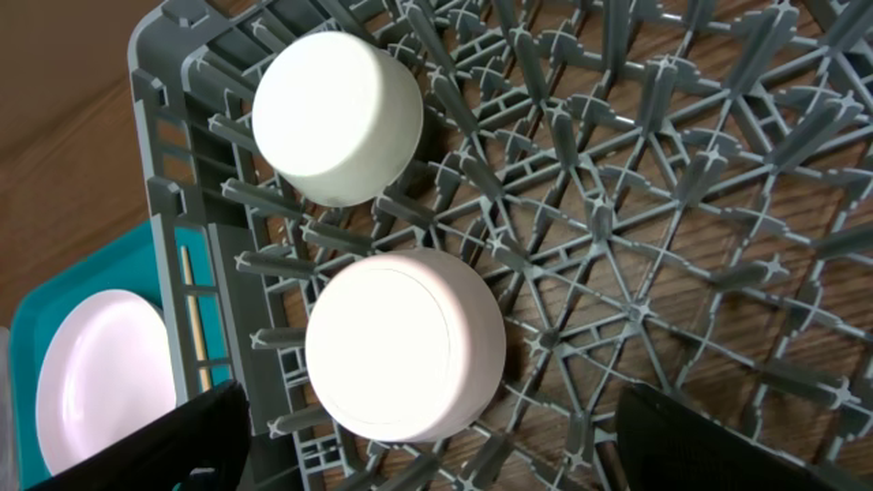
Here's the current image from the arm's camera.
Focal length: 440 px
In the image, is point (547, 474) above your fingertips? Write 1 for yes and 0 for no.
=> 0
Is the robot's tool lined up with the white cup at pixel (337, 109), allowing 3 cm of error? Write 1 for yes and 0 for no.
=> 0
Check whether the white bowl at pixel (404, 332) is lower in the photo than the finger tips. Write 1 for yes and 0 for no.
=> 0
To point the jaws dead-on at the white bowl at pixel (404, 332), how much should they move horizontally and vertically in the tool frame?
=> left by 1.5 cm and down by 6.4 cm
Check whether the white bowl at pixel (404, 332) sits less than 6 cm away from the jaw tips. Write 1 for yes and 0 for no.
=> 0
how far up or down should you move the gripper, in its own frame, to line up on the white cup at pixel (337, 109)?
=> up by 3.4 cm
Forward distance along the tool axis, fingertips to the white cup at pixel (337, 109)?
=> 20.3 cm
